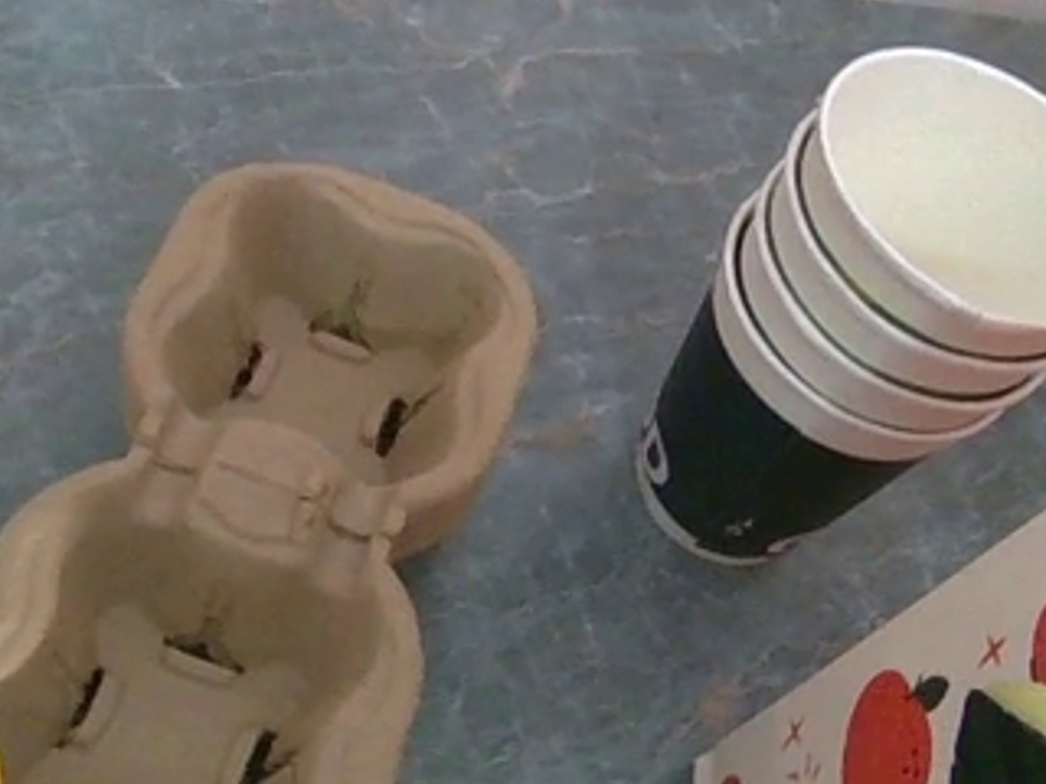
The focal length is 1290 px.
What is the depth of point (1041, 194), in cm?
32.7
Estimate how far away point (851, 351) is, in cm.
31.0
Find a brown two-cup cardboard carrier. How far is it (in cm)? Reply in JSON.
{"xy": [243, 573], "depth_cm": 31.4}
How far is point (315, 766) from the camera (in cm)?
28.6
